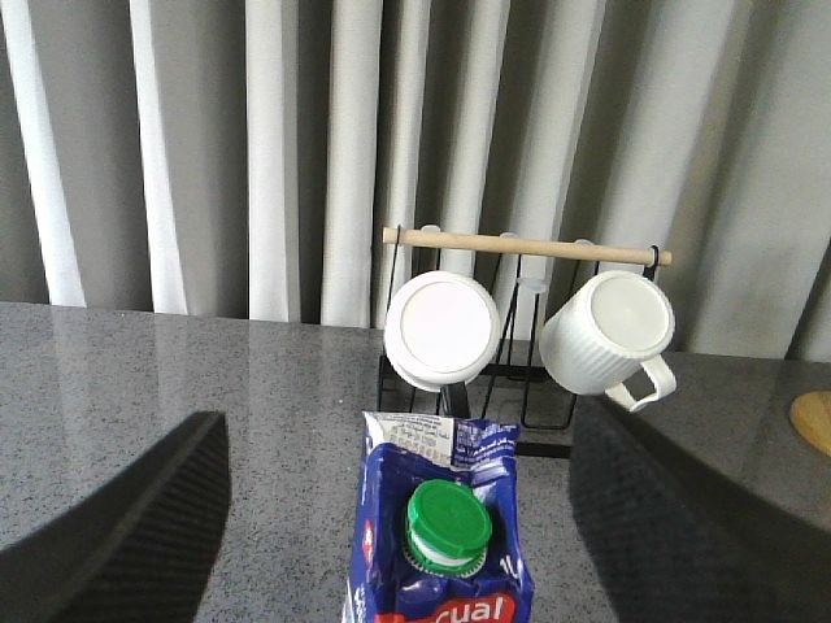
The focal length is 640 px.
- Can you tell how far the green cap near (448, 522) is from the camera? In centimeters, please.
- 22.1 cm.
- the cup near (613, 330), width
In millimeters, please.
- 100 mm.
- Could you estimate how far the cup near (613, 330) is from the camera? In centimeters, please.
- 48.5 cm.
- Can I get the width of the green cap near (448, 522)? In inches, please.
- 1.1 in.
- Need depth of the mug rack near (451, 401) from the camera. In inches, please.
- 19.1 in.
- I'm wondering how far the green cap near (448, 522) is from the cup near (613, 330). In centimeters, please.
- 30.2 cm.
